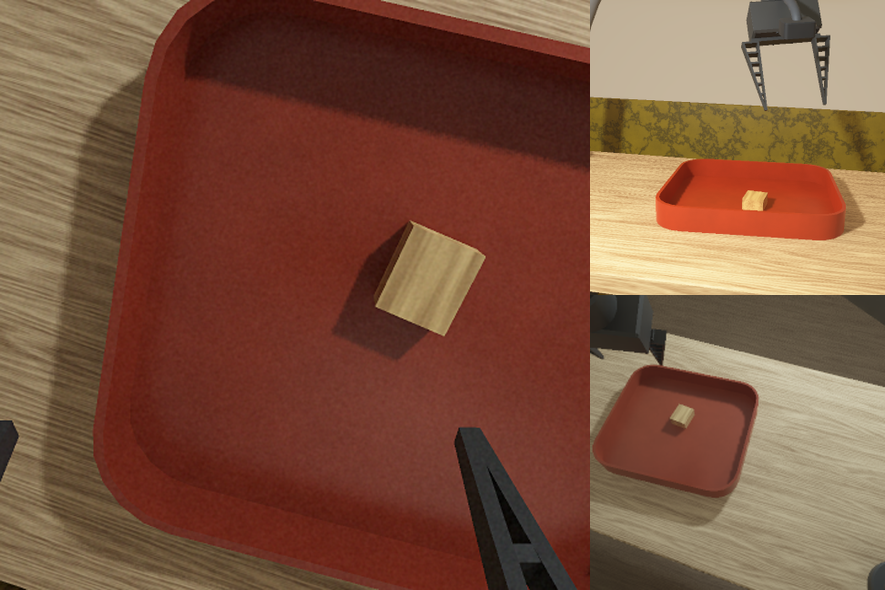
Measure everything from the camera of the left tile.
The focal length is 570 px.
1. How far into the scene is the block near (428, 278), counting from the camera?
266 mm
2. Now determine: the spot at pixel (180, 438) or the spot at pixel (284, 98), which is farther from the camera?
The spot at pixel (180, 438)
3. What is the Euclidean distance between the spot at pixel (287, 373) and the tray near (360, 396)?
42 mm
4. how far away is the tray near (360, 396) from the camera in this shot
306 mm
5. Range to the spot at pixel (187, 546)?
345 mm
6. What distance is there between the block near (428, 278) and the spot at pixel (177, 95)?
148 mm
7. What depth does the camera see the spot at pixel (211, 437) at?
321 mm
